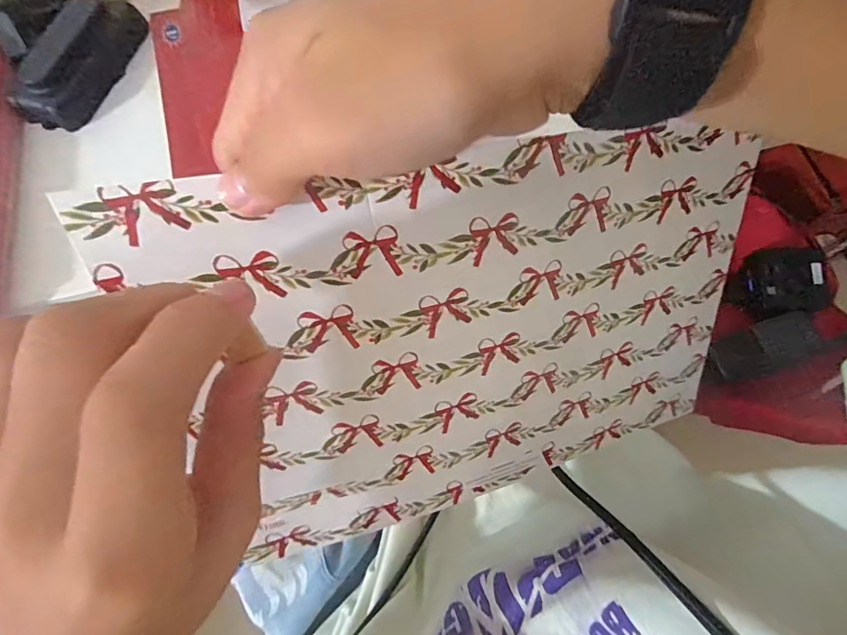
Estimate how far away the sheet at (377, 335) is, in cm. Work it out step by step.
Opposite edges: (64, 230), (757, 142)
Actual size ≈ 31.3 cm
Size in pixels = √((757 - 64)² + (230 - 142)²) = 699 px
Focal length ≈ 460 px
Depth = focal length × actual size / size in pixels = 460 × 31.3 / 699 = 20.6 cm
